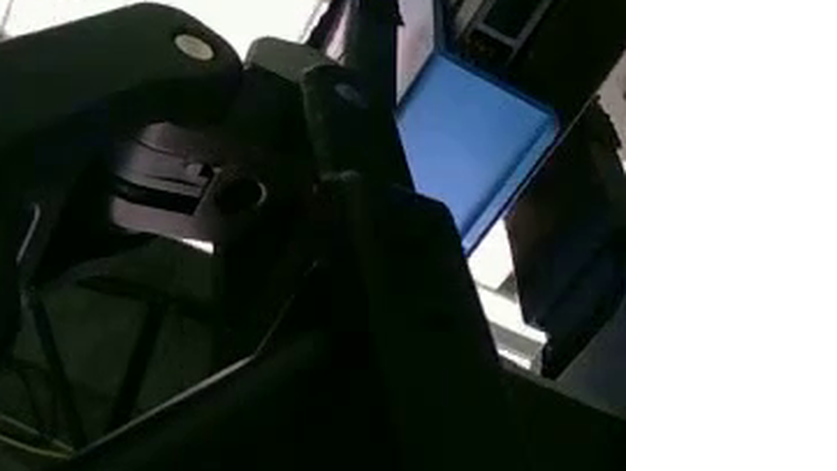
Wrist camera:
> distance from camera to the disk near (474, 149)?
Approximately 12.5 cm
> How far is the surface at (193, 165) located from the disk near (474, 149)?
Approximately 4.1 cm
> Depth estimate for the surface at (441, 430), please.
Approximately 7.1 cm
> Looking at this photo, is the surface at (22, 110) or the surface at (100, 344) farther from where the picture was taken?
The surface at (100, 344)
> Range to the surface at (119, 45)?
Approximately 10.0 cm
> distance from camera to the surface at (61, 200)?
Approximately 9.3 cm
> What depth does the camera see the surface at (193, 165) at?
Approximately 10.6 cm
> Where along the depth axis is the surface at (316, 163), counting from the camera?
Approximately 10.5 cm
